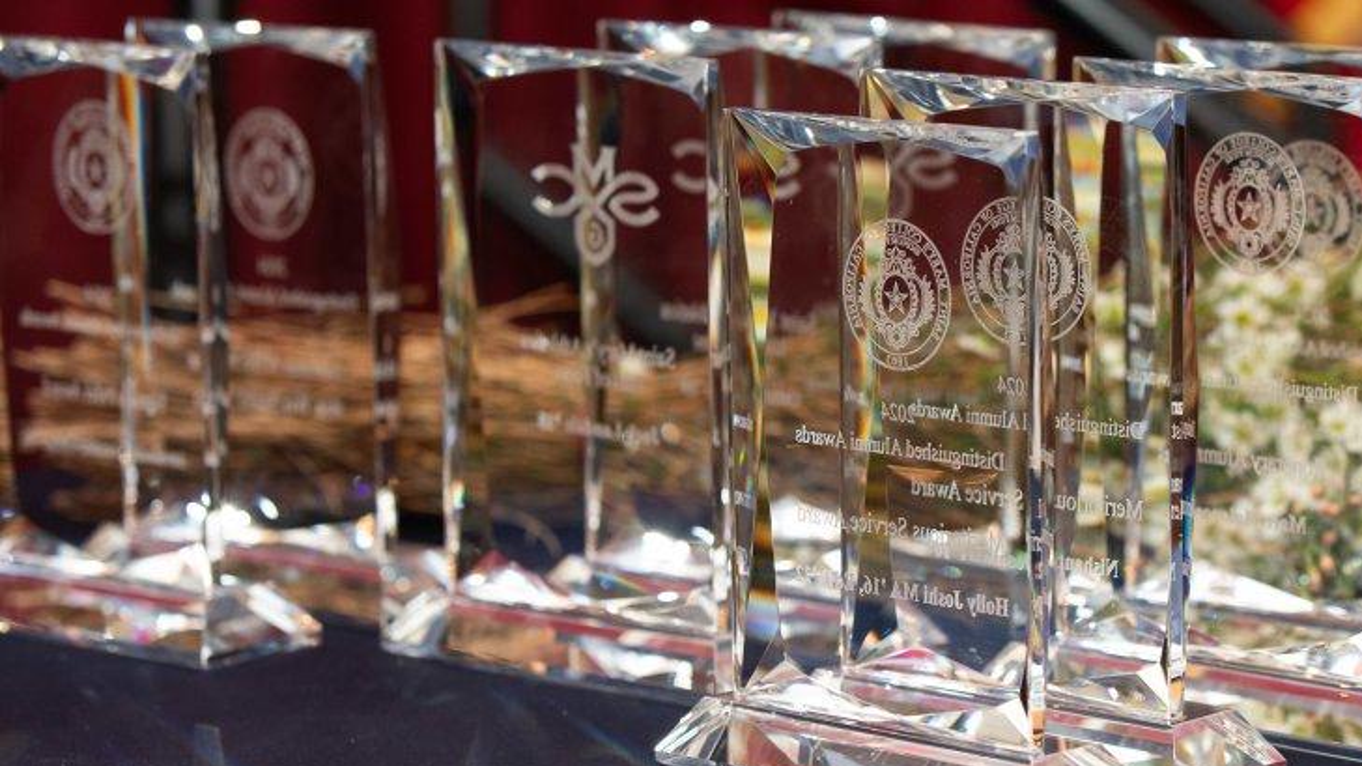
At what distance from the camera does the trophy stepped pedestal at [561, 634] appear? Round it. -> 115 centimeters.
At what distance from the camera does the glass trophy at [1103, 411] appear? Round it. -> 108 centimeters.
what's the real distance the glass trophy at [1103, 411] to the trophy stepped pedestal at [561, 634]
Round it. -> 19 centimeters.
